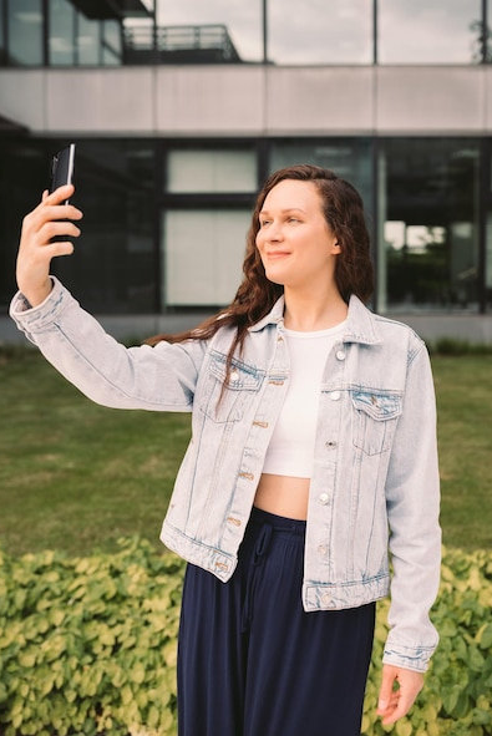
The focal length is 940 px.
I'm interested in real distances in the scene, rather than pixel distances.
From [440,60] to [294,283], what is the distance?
15.4m

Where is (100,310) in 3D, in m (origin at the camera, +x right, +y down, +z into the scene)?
(-2.63, -1.03, 16.90)

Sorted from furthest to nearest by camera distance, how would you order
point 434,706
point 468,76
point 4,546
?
point 468,76
point 4,546
point 434,706

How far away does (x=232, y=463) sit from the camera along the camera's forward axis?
2.27m

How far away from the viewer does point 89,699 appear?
3618 mm

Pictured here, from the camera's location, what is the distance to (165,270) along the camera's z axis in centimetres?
1706

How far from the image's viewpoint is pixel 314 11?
53.9 ft

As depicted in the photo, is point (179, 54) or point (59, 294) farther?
point (179, 54)

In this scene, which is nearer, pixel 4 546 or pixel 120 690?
pixel 120 690

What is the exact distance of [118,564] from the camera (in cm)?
439

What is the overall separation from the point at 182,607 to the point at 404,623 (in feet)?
1.83

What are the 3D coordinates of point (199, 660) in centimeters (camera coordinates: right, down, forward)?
(-11, 72, 230)

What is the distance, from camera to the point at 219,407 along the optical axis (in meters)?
2.35

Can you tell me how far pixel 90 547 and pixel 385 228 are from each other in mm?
12276

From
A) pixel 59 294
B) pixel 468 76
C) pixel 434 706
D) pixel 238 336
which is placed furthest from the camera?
pixel 468 76

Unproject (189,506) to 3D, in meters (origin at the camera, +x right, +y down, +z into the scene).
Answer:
(-0.14, 0.34, 2.34)

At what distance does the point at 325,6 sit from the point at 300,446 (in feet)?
51.3

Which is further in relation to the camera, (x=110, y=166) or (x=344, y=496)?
(x=110, y=166)

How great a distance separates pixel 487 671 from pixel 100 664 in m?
1.45

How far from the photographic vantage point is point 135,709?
3505 mm

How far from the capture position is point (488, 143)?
54.7 feet

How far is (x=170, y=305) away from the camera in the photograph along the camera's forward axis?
1710cm

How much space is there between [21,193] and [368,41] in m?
6.68
